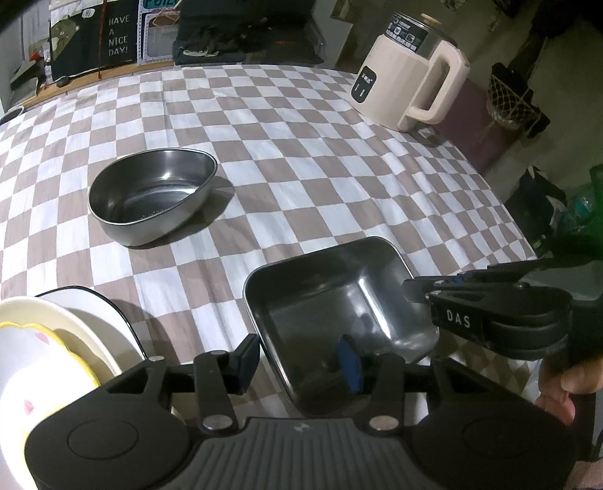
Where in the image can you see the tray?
(308, 320)

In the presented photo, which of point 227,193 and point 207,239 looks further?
point 227,193

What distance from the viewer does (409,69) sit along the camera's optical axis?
0.326 m

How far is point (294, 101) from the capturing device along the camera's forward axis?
0.388 metres

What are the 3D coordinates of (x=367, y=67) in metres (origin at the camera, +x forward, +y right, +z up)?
(0.375, 0.114, 0.356)

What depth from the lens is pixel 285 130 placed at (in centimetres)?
34.0

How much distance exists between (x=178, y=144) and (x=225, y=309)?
0.682 feet

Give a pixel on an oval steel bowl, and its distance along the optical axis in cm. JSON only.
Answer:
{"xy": [150, 196], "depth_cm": 22.8}

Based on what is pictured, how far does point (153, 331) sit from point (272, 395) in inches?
3.89

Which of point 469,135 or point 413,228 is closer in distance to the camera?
point 413,228

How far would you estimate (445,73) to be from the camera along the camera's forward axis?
0.312 metres

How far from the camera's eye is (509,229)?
0.408 m

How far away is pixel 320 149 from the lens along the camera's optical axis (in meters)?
0.339

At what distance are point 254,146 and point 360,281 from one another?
0.205m

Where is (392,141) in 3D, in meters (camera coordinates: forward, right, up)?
(0.405, 0.149, 0.219)

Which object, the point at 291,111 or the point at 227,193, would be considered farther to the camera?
the point at 291,111

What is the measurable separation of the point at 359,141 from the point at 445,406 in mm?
394

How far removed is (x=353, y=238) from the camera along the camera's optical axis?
0.918ft

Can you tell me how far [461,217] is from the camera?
1.187 feet
